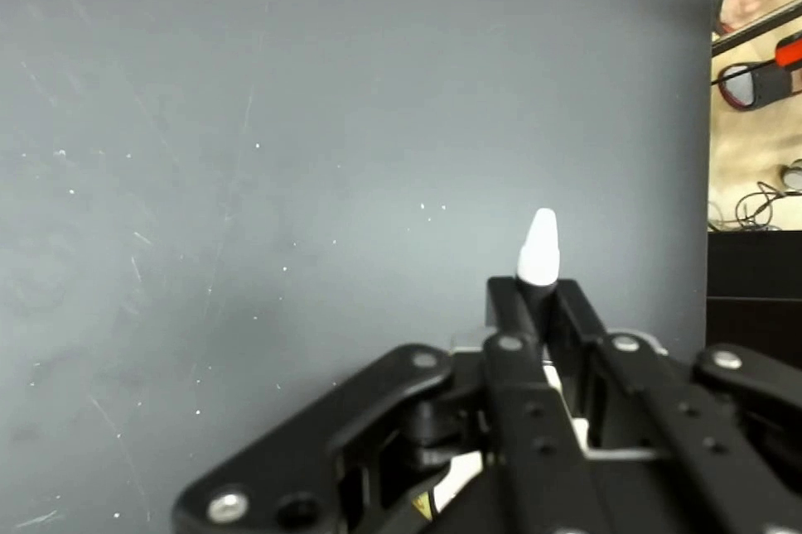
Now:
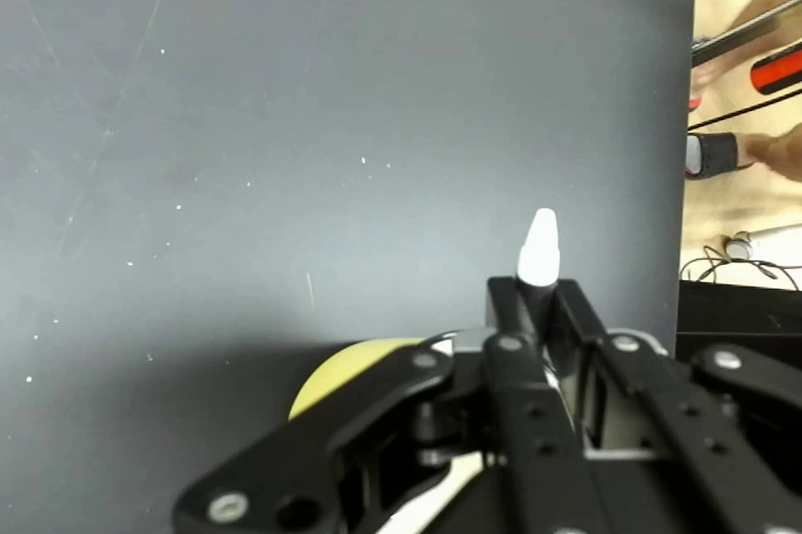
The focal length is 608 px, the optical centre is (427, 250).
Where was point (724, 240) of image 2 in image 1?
[781, 170]
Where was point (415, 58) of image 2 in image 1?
[457, 110]
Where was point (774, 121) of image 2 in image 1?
out of view
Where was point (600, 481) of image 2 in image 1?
on the gripper
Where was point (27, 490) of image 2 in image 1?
hidden
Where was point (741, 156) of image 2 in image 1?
[796, 82]
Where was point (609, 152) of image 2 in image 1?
[635, 162]
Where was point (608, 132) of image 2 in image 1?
[634, 144]
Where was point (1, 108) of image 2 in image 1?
[150, 214]
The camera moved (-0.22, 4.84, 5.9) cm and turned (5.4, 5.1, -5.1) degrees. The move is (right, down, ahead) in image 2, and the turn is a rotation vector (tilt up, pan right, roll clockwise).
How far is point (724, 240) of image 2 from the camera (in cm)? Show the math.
In image 1: (781, 170)
Lens distortion: small
Corrected for the turn = (781, 170) rotated by (-5.4, -5.1, 5.1) degrees = (713, 258)
Shift in y = 258 - 240 = 18 px
Pixels from centre = 258 - 250 = 8 px
Depth = (focal length * move down - pixels from centre * move ahead) / shift = (608 * 4.84 - 8 * 5.9) / 18 = (2942.72 - 47.2) / 18 = 2895.52 / 18 = 160.9 cm
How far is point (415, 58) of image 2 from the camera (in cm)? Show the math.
In image 1: (457, 110)
Lens distortion: small
Corrected for the turn = (457, 110) rotated by (-5.4, -5.1, 5.1) degrees = (412, 170)
Shift in y = 170 - 58 = 112 px
Pixels from centre = 170 - 250 = -80 px
Depth = (focal length * move down - pixels from centre * move ahead) / shift = (608 * 4.84 - (-80) * 5.9) / 112 = (2942.72 - (-472)) / 112 = 3414.72 / 112 = 30.5 cm
